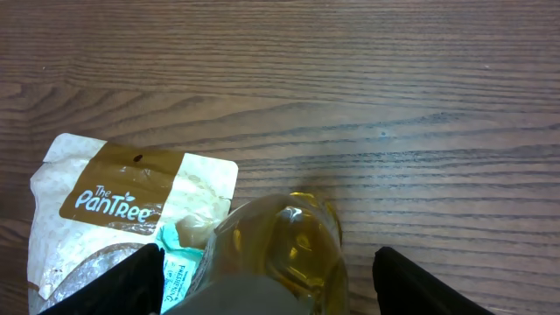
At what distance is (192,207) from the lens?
0.200 m

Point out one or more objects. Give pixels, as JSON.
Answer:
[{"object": "bottle", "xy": [280, 241]}]

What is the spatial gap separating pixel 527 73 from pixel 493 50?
2.5cm

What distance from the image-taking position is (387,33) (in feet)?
0.667

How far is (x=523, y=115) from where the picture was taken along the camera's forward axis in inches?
7.03

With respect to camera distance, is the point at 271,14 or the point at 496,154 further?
the point at 271,14

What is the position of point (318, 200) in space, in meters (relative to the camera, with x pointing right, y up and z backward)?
(0.028, -0.031, -0.196)

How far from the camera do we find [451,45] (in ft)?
0.633

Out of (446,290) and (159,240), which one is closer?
(446,290)

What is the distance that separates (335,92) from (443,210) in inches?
4.18

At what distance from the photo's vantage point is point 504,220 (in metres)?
0.173

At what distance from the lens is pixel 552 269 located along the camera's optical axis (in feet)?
0.541

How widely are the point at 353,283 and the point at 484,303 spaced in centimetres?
7.6

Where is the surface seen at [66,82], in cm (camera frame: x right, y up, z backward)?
(-19.3, 6.7, -25.7)

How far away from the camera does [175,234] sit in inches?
6.72

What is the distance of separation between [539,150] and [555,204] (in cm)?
3.3

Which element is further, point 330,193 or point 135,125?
point 135,125

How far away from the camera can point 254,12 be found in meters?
0.228
